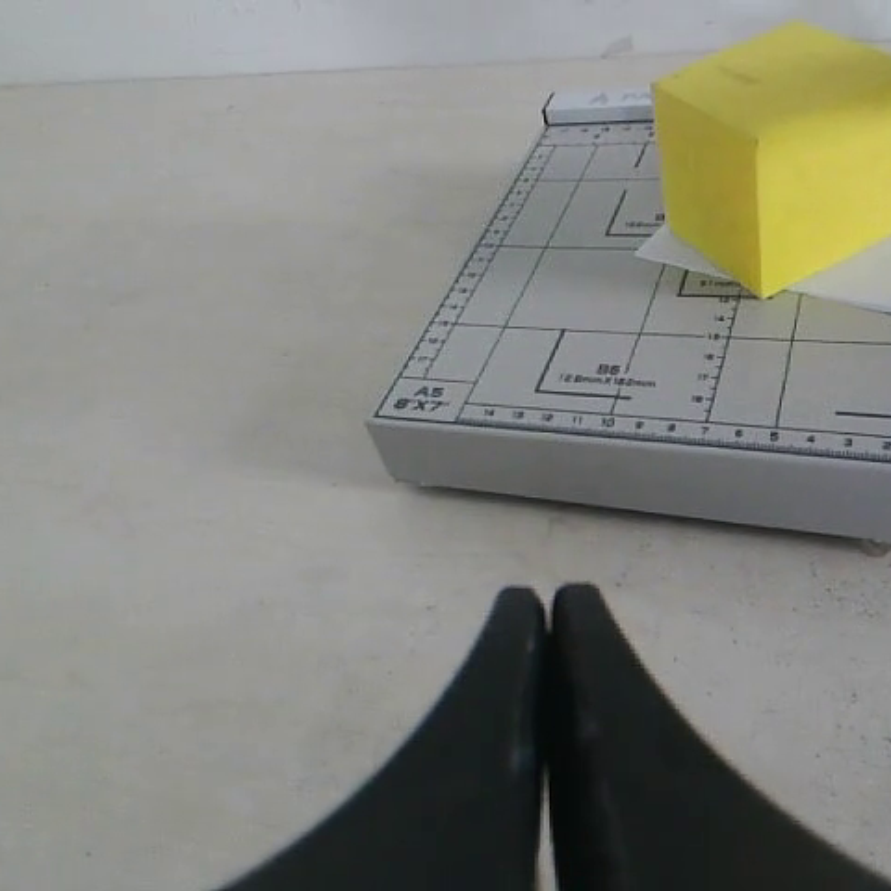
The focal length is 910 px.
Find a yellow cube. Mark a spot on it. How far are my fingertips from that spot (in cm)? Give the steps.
Where the fingertips would meet: pixel (547, 648), depth ≈ 12.0 cm
Yellow cube: pixel (784, 130), depth ≈ 27.3 cm
Ahead = object depth - fingertip depth = 27.3 - 12.0 = 15.3 cm
Right of the fingertips ≈ 7.0 cm
Down from the fingertips ≈ -11.3 cm
Total distance = sqrt(ahead^2 + right^2 + down^2) = sqrt(15.3^2 + 7.0^2 + (-11.3)^2) = 20.3 cm
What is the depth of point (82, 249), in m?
0.534
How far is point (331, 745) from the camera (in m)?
0.264
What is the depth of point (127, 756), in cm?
27.5
